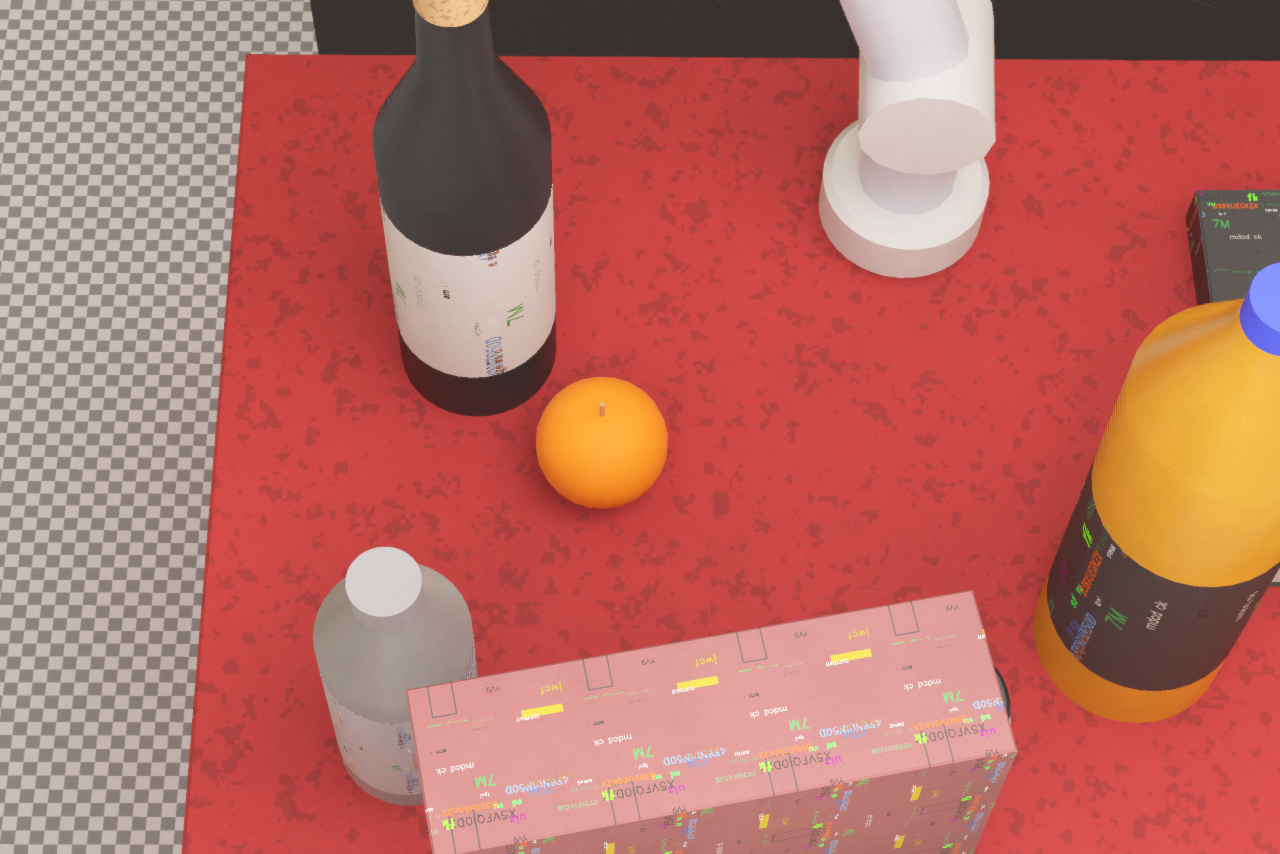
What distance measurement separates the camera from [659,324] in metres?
1.254

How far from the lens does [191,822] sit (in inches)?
44.64

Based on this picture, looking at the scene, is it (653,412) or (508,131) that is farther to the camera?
(653,412)

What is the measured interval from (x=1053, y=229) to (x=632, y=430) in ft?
0.861

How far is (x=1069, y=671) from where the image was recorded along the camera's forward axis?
114.8 centimetres

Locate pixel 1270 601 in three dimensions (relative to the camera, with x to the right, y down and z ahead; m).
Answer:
(0.295, 0.082, 1.192)

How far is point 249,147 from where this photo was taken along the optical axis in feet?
4.257

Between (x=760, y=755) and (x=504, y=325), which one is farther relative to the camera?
(x=504, y=325)

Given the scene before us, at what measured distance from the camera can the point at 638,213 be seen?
1284 mm

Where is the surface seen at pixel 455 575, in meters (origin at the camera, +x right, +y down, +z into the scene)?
(-0.086, 0.070, 1.191)

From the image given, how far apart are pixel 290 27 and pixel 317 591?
3.659 feet

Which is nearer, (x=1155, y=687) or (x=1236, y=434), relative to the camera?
(x=1236, y=434)

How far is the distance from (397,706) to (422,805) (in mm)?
122

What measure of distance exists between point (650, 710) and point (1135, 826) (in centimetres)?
37.3

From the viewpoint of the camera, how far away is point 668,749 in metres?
0.844

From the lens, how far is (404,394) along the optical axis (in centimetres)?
123.4

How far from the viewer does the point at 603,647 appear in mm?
1176
